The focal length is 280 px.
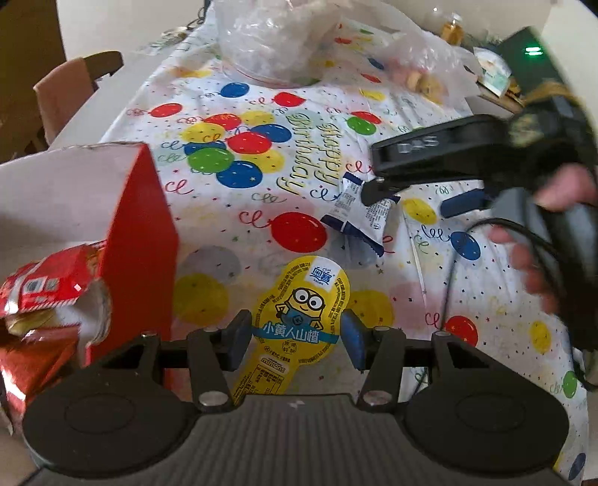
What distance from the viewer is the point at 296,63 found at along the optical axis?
1.162ft

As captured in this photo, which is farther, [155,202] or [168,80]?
[168,80]

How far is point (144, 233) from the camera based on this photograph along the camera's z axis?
14.3 centimetres

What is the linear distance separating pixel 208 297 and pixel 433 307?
0.625 feet

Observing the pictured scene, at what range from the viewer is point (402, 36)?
1.255 feet

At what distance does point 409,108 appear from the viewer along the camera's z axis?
1.367ft

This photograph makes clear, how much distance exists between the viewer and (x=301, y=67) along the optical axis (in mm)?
365

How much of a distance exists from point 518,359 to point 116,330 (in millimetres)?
335

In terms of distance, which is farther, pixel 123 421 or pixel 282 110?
pixel 282 110

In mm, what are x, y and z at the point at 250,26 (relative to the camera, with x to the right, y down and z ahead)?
(-64, -313, 298)

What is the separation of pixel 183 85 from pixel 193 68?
70 mm

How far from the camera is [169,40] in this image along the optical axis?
1.596 feet

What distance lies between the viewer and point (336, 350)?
196mm

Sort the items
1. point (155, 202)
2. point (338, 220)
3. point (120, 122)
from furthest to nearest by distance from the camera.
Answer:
point (120, 122)
point (338, 220)
point (155, 202)

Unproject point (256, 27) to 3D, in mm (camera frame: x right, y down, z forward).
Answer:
(-56, -308, 298)

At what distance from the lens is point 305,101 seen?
360 millimetres

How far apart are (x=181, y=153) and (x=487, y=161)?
28.8 cm

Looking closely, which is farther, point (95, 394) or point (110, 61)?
point (110, 61)

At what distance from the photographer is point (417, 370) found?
0.194 meters

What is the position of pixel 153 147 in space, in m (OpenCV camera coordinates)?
(-0.166, -0.118, 0.281)

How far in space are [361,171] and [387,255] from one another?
0.106 m

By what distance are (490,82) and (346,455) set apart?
0.928 meters

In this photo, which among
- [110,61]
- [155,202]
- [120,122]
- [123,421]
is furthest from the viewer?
[110,61]
